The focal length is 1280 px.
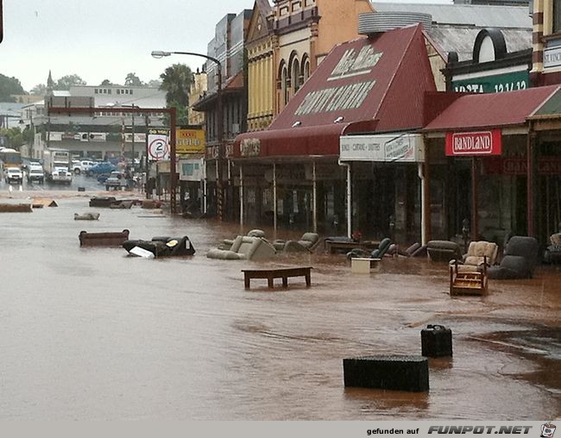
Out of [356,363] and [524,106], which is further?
[524,106]

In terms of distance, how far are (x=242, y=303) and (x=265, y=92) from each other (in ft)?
135

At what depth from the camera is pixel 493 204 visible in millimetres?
37781

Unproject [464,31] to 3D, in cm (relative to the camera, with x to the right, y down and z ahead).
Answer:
(643, -655, 4453)

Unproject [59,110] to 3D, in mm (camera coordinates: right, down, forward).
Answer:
(-13292, -6503, 76625)

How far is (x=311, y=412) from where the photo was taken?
515 inches

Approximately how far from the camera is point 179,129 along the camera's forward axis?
79438 mm

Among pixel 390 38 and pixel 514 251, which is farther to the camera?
pixel 390 38

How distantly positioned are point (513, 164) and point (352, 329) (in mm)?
16128

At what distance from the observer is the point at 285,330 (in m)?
19.8

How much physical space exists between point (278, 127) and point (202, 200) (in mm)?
19386

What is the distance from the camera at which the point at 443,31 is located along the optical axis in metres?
44.6

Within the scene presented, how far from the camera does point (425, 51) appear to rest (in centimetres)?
4356

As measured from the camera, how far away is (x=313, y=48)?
57094mm

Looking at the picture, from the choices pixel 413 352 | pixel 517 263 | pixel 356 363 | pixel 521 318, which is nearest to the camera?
pixel 356 363

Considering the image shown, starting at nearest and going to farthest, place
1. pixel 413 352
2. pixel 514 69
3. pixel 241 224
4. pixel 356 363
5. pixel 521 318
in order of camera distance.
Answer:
pixel 356 363 < pixel 413 352 < pixel 521 318 < pixel 514 69 < pixel 241 224

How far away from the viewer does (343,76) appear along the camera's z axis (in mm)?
50906

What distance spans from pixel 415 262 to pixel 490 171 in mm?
3806

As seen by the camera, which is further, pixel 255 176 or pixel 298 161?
pixel 255 176

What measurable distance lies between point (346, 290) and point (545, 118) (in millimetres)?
6339

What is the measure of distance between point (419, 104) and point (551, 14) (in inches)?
343

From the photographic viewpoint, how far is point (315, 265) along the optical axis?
110 feet

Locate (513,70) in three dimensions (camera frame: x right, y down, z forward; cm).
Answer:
(665, -424, 3634)
